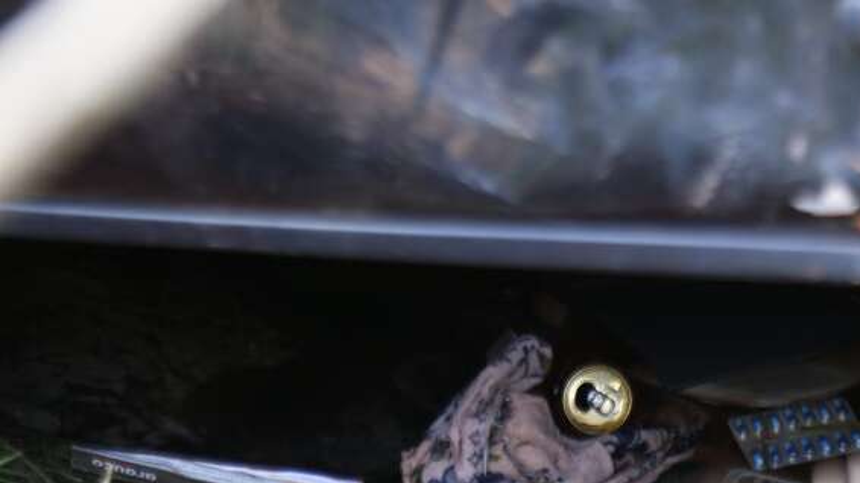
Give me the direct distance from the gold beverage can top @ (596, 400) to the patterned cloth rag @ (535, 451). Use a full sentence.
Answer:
The segment joining the gold beverage can top @ (596, 400) and the patterned cloth rag @ (535, 451) has a length of 65 millimeters.
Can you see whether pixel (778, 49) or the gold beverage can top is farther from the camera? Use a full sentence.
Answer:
Given pixel (778, 49) and the gold beverage can top, the farther one from the lens is the gold beverage can top.
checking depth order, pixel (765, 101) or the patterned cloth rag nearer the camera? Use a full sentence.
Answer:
In this photo, of pixel (765, 101) and the patterned cloth rag, the one closer to the camera is pixel (765, 101).
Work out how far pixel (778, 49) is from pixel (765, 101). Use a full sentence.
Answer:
The vector from pixel (778, 49) to pixel (765, 101) has a length of 28 millimeters.
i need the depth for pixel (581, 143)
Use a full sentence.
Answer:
Relative to the camera, pixel (581, 143) sits at a depth of 1005 millimeters.
